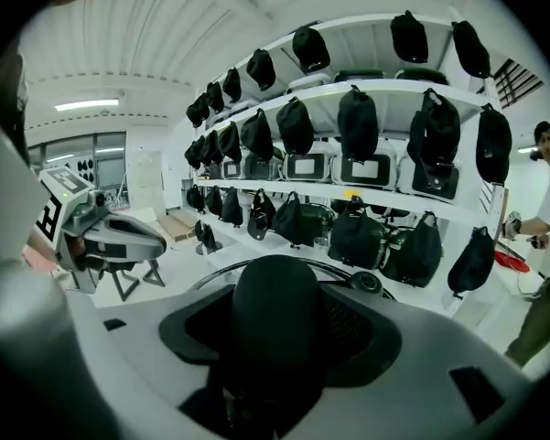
Depth reading at the spot at pixel [183, 234]? Round it.
223 cm

Depth reading at the spot at pixel [339, 193]? Round it.
49 cm

Depth reading at the spot at pixel [361, 250]? Round it.
43 cm

Depth reading at the spot at pixel [277, 225]? Round it.
59 cm

Depth reading at the spot at pixel [389, 136]? Round it.
70 cm

Depth reading at the spot at pixel [245, 166]? Round it.
98 cm

I'd like the distance from the camera to the spot at pixel [181, 140]. Round it.
319 cm

The spot at pixel [339, 193] is how far from the spot at pixel [389, 136]? Round it.
75 cm

